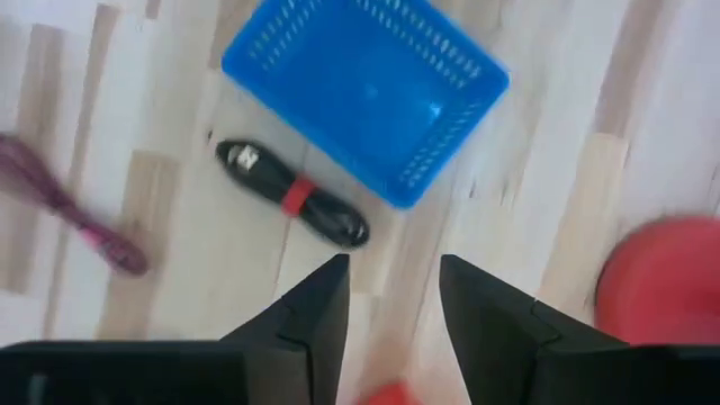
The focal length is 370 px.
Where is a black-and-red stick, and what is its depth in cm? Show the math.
Position in the image: (290, 194)
Endpoints: (218, 144), (368, 238)
Span in pixels = sqrt((368 - 218)**2 + (238 - 144)**2) = 177 px
Physical span ~ 13.3 cm
Depth = focal length * physical span / span in pixels = 370 * 13.3 / 177 = 27.8 cm
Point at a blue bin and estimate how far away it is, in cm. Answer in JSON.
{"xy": [366, 83], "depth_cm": 28.7}
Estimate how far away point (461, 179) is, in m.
0.300
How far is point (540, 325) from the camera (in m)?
0.064
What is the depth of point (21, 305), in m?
0.291
